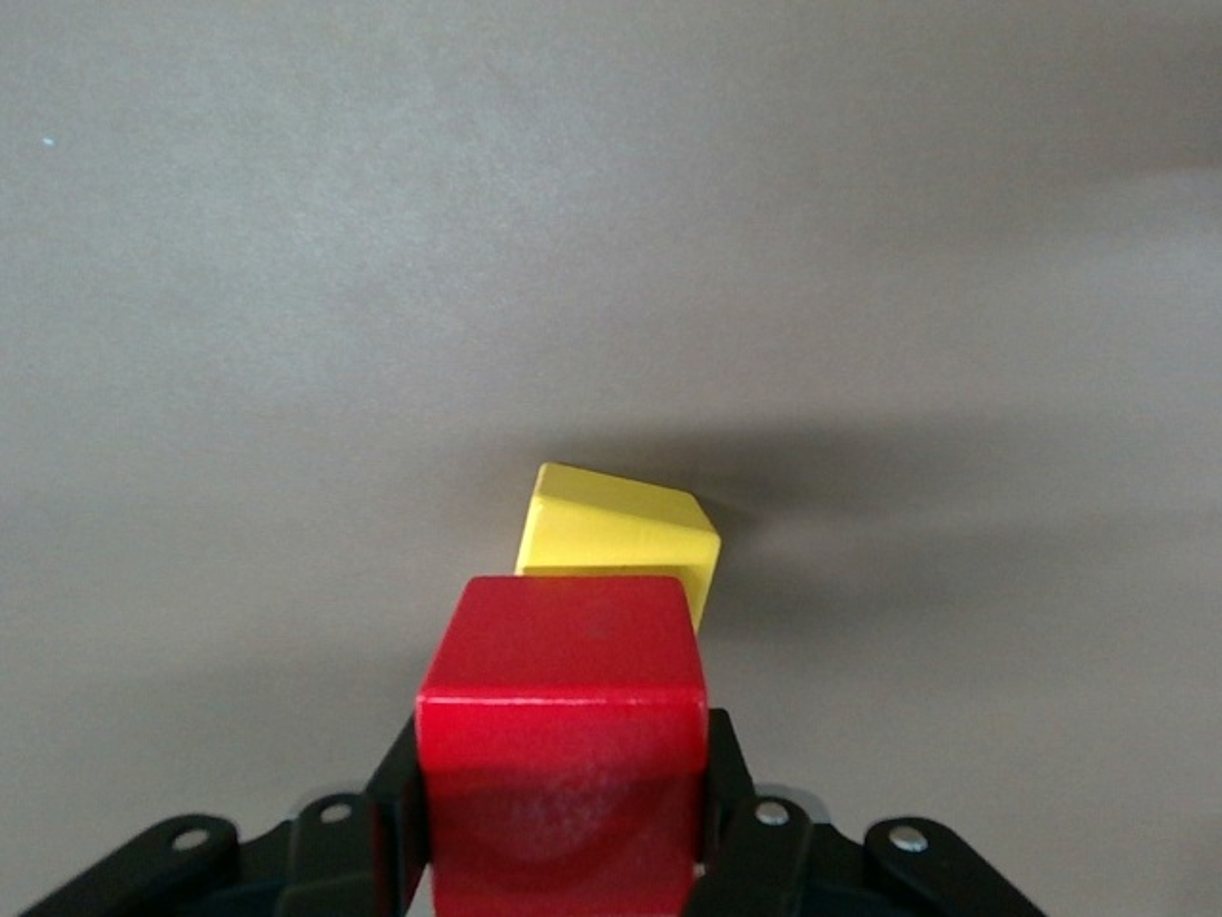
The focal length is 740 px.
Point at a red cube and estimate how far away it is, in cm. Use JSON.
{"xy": [562, 736], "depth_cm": 12.7}
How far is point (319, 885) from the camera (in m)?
0.091
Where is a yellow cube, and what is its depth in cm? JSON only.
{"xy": [619, 535], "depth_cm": 18.1}
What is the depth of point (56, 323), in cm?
21.5
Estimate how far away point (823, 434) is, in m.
0.230
